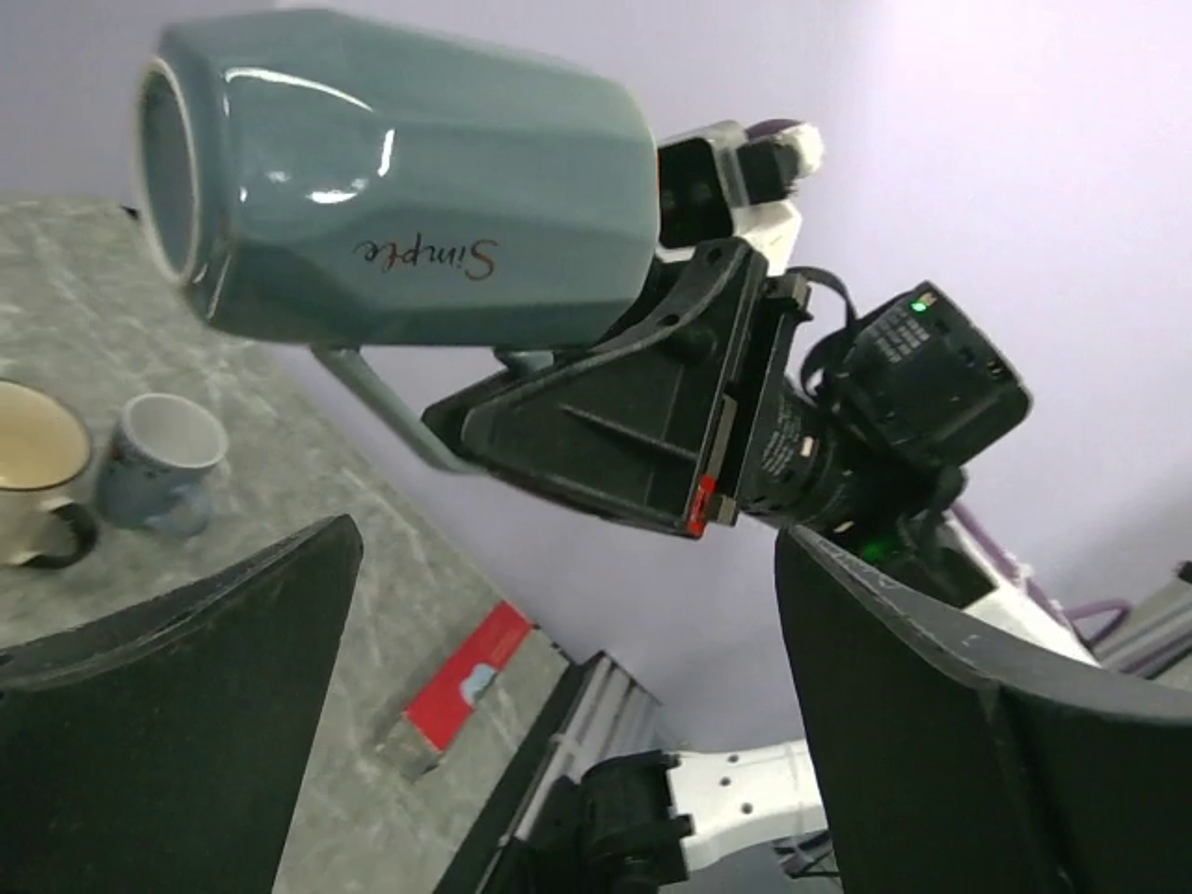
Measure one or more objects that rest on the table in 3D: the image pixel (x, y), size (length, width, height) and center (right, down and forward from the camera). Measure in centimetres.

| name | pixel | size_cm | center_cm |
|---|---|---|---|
| red and white box | [434, 717] | [17.4, 4.4, 4.9] | [-11.7, 20.2, 61.5] |

